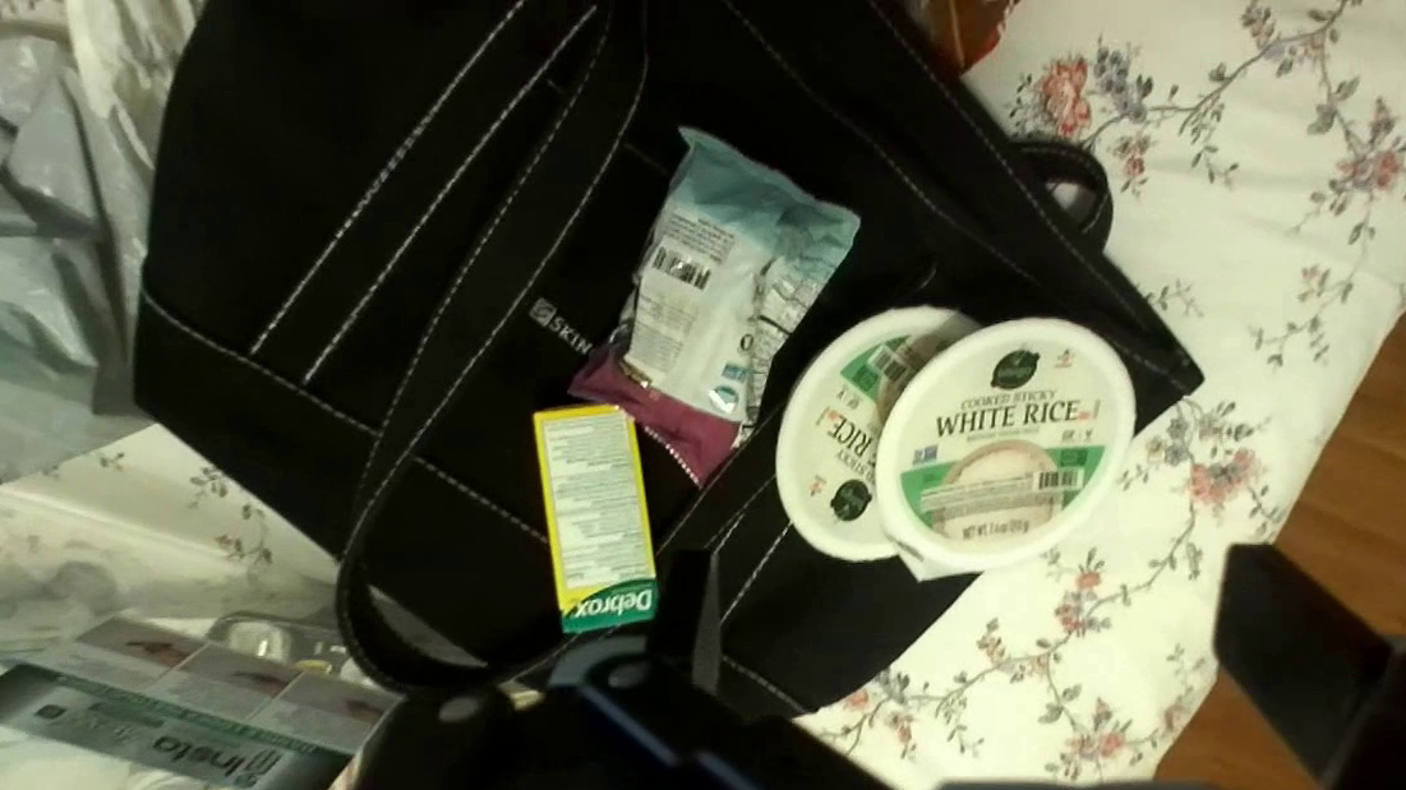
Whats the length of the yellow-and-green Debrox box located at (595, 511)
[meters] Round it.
around 0.10 meters
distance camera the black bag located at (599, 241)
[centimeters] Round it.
around 45 centimeters
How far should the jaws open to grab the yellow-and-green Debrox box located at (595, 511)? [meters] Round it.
around 0.05 meters
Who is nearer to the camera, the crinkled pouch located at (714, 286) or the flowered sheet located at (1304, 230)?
the crinkled pouch
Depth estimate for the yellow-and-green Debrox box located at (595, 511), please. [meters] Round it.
around 0.44 meters
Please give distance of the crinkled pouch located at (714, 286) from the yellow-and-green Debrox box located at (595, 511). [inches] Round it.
around 5 inches
